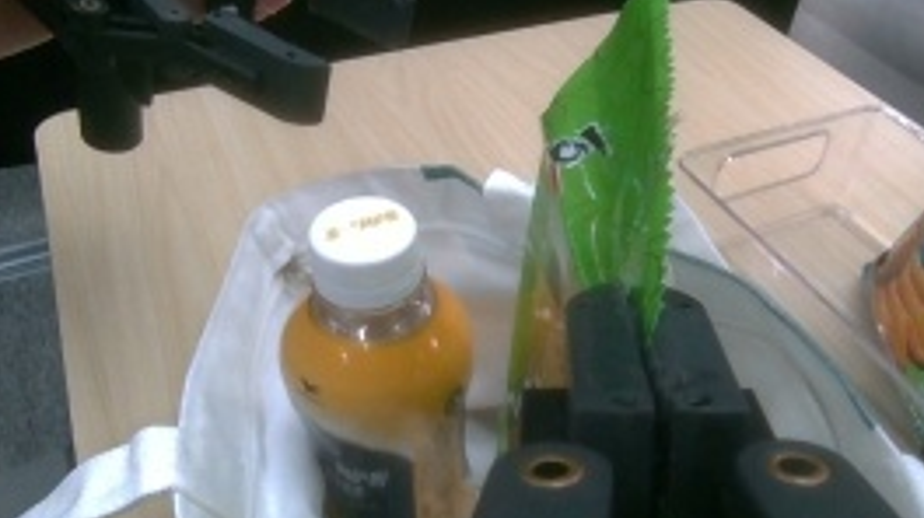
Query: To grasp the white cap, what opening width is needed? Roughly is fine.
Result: 3 centimetres
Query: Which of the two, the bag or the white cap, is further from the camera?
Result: the bag
